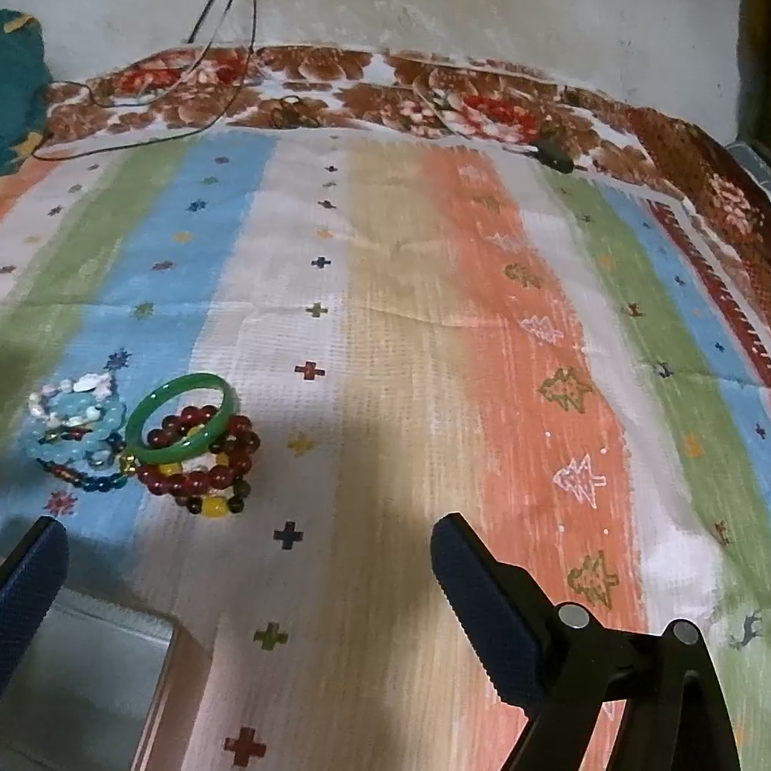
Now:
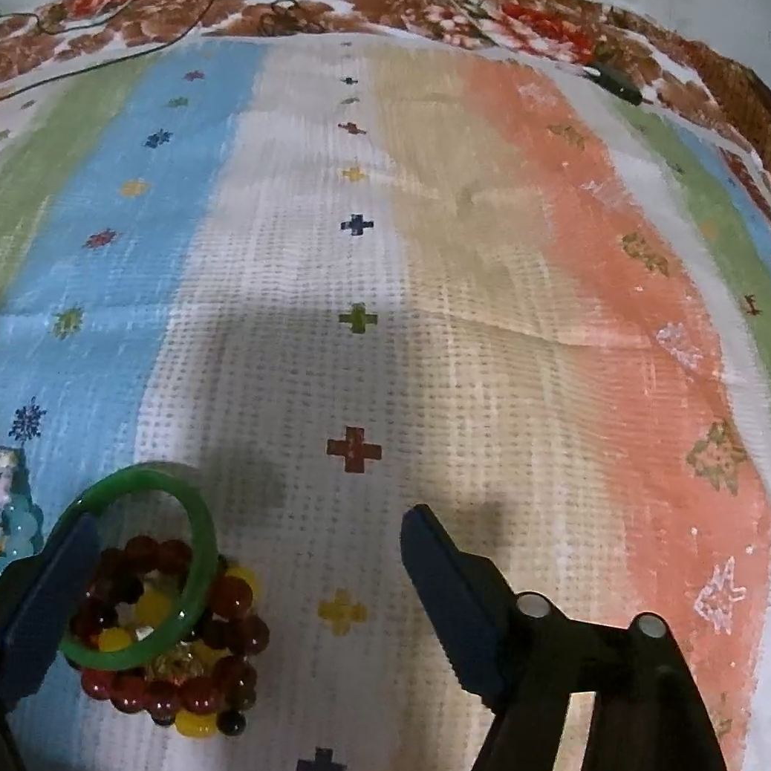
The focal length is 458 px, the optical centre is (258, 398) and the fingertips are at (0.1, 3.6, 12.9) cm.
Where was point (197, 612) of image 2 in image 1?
[218, 431]
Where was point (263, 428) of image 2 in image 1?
[261, 360]
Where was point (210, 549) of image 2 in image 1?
[229, 407]
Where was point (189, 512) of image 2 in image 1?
[221, 390]
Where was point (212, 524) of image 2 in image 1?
[232, 396]
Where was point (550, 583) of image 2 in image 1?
[425, 436]
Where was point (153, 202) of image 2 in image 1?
[196, 246]
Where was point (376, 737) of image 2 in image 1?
[322, 512]
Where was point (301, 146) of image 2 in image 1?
[293, 216]
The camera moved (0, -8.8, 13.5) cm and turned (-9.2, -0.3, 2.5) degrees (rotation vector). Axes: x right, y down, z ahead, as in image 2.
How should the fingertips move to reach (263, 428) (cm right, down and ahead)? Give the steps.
Same point in image 1: (261, 360)
Lens distortion: small
Corrected for the turn = (261, 360) rotated by (9.2, 0.3, -2.5) degrees = (260, 284)
Disparity in y = 284 − 428 = -144 px
Pixels from centre = 284 − 398 = -114 px
Depth = (focal length × move down − pixels from centre × move ahead) / disparity = (458 × (-8.8) − (-114) × 13.5) / (-144) = (-4030.4 − (-1539)) / (-144) = -2491.4 / (-144) = 17.3 cm
Right of the camera = (x − centre x) × depth / focal length = (263 − 258) × 17.3 / 458 = 0.2 cm
Down from the camera = (y − centre y) × depth / focal length = (428 − 398) × 17.3 / 458 = 1.1 cm
Offset = (right, down, depth) − fingertips = (0.2, 1.1, 17.3) − (0.1, 3.6, 12.9) = (0.1, -2.5, 4.4) cm
Between the fingers? no
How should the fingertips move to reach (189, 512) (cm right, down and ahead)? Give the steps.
Same point in image 1: (221, 390)
Lens distortion: small
Corrected for the turn = (221, 390) rotated by (9.2, 0.3, -2.5) degrees = (221, 317)
Disparity in y = 317 − 512 = -195 px
Pixels from centre = 317 − 398 = -81 px
Depth = (focal length × move down − pixels from centre × move ahead) / disparity = (458 × (-8.8) − (-81) × 13.5) / (-195) = (-4030.4 − (-1093.5)) / (-195) = -2936.9 / (-195) = 15.1 cm
Right of the camera = (x − centre x) × depth / focal length = (189 − 258) × 15.1 / 458 = -2.3 cm
Down from the camera = (y − centre y) × depth / focal length = (512 − 398) × 15.1 / 458 = 3.8 cm
Offset = (right, down, depth) − fingertips = (-2.3, 3.8, 15.1) − (0.1, 3.6, 12.9) = (-2.4, 0.2, 2.2) cm
Between the fingers? no
